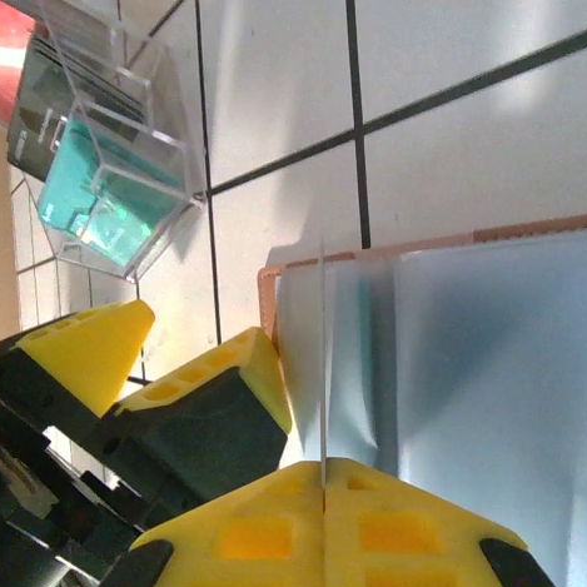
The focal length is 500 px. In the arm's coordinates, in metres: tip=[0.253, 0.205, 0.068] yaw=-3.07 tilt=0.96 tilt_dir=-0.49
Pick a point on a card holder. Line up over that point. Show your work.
Card holder: at (512, 377)
Spot straight below the gripper: (473, 437)
Gap right in the image ≈ 0.010 m
Gap up in the image ≈ 0.016 m
Image right, in the arm's axes = (cos(yaw), sin(yaw)) = (cos(-3.07), sin(-3.07)) = (-0.997, -0.072)
Image up, in the arm's axes = (-sin(yaw), cos(yaw)) = (0.072, -0.997)
Move = gap right · image right + gap up · image up = 0.010 · (-0.997, -0.072) + 0.016 · (0.072, -0.997) = (-0.009, -0.017) m
Target = tip + move = (0.253, 0.205) + (-0.009, -0.017) = (0.244, 0.188) m
Distance to move = √((-0.009)² + (-0.017)²) = 0.019 m
Lined up before moving (within 0.02 m)? 0.019 < 0.02, so yes
